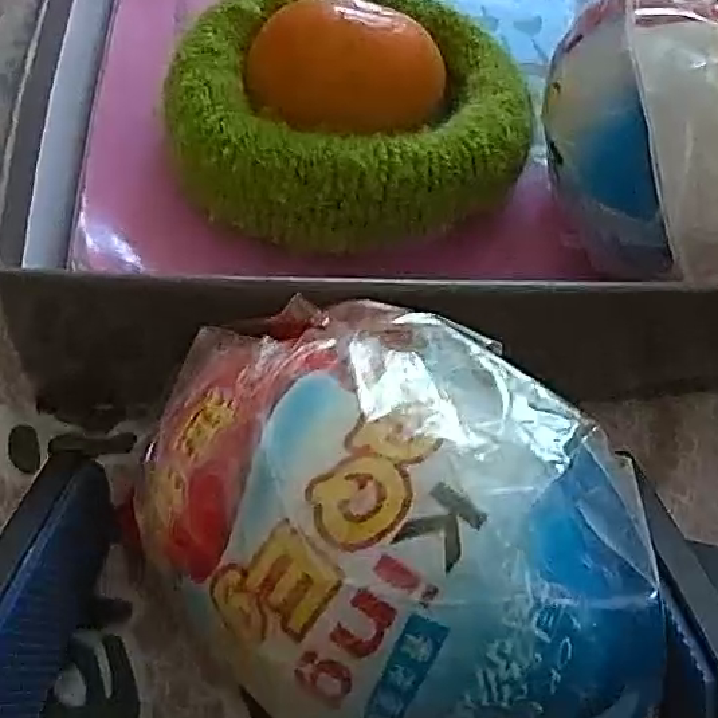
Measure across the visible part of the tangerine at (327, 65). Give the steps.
Physical size ≈ 3.9 cm
Edge pixels: (244, 65), (444, 65)
Size in pixels = 444 - 244 = 200 px
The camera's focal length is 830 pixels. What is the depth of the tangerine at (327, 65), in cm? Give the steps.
Distance = focal length * physical size / size in pixels = 830 * 3.9 / 200 = 16.2 cm
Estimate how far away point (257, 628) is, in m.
0.08
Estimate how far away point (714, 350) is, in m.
0.14
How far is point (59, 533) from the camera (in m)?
0.10
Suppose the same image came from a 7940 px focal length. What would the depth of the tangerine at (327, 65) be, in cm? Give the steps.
Distance = focal length * physical size / size in pixels = 7940 * 3.9 / 200 = 154.8 cm
